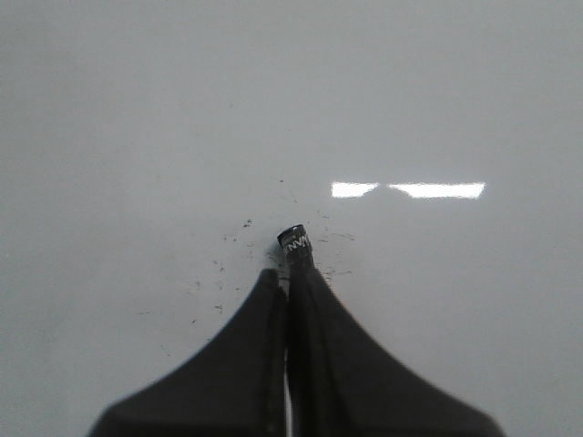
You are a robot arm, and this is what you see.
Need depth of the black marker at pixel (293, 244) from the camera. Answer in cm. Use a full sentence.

The estimated depth of the black marker at pixel (293, 244) from the camera is 31.3 cm.

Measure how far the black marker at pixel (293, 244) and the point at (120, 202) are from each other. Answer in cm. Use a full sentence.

From the black marker at pixel (293, 244) to the point at (120, 202) it is 13.8 cm.

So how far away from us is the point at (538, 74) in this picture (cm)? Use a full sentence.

From the viewpoint of this photo, the point at (538, 74) is 34.1 cm away.

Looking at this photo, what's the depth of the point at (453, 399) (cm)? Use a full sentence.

The camera depth at the point at (453, 399) is 6.3 cm.

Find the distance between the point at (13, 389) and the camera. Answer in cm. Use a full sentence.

From the lens, the point at (13, 389) is about 33.8 cm away.

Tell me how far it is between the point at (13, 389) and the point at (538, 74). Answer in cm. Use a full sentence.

The point at (538, 74) lies at a distance from the point at (13, 389) of about 46.3 cm.

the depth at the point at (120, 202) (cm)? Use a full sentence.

From where the picture was taken, the point at (120, 202) is about 34.1 cm away.

